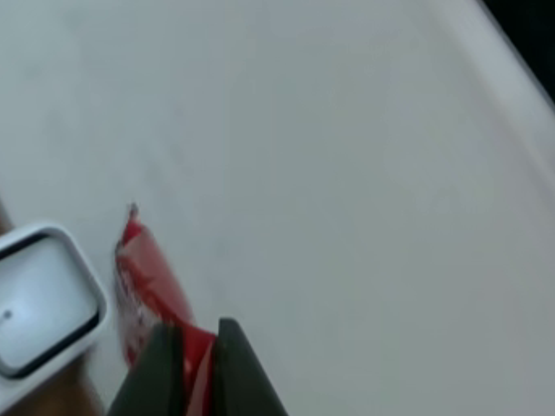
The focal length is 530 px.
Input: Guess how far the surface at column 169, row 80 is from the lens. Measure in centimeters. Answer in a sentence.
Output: From the viewpoint of this photo, the surface at column 169, row 80 is 36.6cm away.
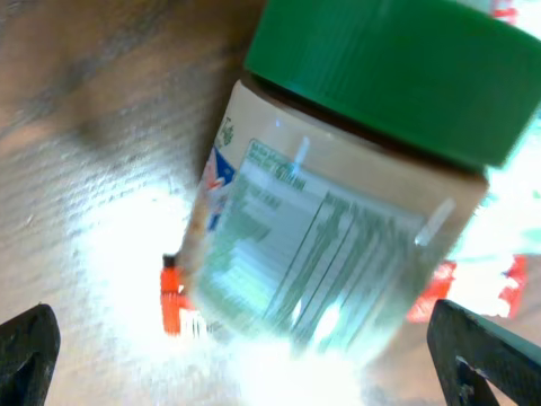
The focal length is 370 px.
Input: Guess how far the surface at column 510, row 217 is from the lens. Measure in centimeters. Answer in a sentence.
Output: From the viewpoint of this photo, the surface at column 510, row 217 is 14.6cm away.
